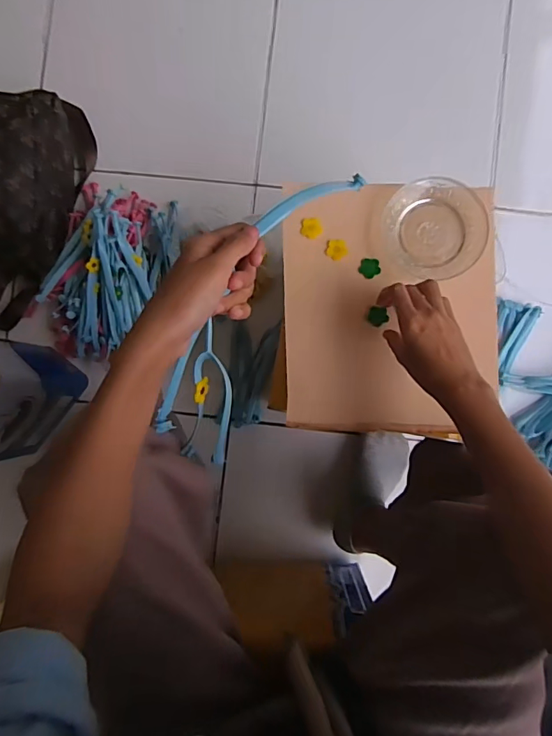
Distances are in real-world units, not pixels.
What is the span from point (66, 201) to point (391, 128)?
58.0 cm

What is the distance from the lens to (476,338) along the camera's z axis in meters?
0.513

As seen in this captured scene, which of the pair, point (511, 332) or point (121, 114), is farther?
point (121, 114)

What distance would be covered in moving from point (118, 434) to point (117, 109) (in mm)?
753

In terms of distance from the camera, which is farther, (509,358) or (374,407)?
(509,358)

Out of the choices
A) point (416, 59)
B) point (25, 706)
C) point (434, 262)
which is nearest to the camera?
point (25, 706)

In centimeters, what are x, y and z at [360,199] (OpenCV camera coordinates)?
(9.6, -19.3, 53.7)

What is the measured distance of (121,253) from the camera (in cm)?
69.0

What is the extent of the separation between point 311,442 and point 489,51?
70.2 centimetres

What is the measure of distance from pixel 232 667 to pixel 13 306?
0.649 metres

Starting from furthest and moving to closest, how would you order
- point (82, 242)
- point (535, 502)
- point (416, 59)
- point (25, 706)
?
point (416, 59)
point (82, 242)
point (535, 502)
point (25, 706)

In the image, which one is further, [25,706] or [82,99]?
[82,99]

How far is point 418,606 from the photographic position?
1.466ft

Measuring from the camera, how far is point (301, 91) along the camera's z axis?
2.776 feet

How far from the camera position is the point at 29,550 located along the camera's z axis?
1.030 feet

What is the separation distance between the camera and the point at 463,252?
0.520m

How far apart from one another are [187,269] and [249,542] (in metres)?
0.537

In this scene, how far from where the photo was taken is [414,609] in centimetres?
44.9

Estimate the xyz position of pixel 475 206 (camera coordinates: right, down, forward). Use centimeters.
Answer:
(21.9, -17.7, 51.4)

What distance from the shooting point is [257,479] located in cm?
74.8

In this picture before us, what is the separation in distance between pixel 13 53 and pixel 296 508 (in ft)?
3.953

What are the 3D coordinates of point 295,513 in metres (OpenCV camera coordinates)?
(0.030, 0.227, 0.730)

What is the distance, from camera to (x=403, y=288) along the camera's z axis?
46.3 cm
